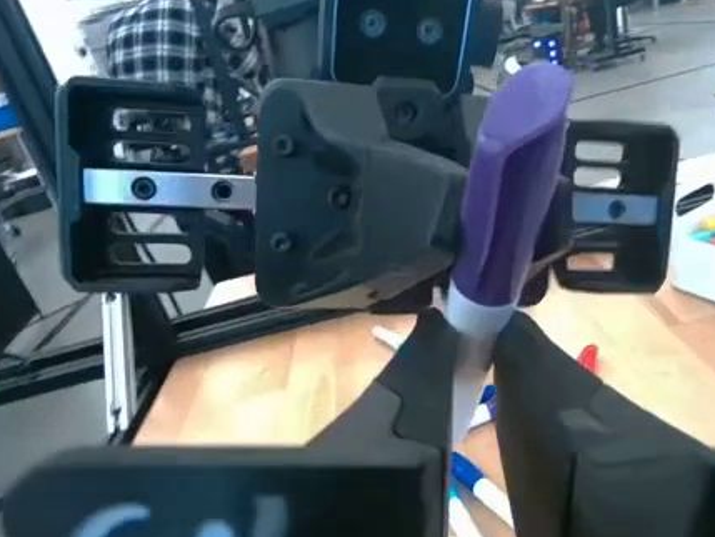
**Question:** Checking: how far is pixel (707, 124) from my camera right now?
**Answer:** about 279 cm

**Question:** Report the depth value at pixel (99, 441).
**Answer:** about 51 cm

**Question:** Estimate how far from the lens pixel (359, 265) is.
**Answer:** about 11 cm

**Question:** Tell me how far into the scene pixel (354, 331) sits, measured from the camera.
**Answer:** about 57 cm

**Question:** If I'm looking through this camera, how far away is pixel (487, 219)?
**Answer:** about 8 cm

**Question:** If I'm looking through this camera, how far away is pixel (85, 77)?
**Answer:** about 15 cm

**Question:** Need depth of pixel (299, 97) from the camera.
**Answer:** about 14 cm

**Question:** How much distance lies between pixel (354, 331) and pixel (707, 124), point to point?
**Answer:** about 307 cm

